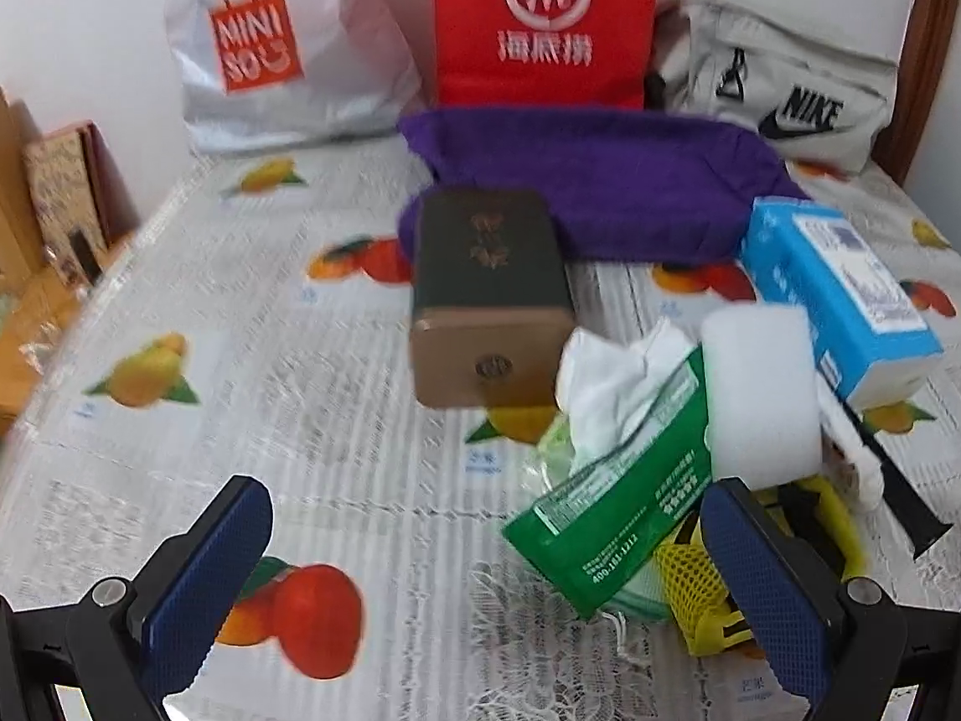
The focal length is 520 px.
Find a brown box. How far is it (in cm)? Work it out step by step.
Position in the image: (493, 313)
Opposite edges: (414, 298), (570, 298)
Size in the image = 570 − 414 = 156 px
True size ≈ 7.5 cm
Depth = focal length × true size / size in the image = 520 × 7.5 / 156 = 25.0 cm
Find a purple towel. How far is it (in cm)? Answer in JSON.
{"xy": [632, 184], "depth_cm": 44.2}
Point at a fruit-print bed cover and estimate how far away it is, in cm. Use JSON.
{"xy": [395, 681], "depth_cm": 17.4}
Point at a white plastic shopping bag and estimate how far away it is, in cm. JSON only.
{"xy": [288, 49], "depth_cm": 38.7}
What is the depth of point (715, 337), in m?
0.215
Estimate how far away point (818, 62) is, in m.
0.452
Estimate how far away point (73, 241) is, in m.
0.526
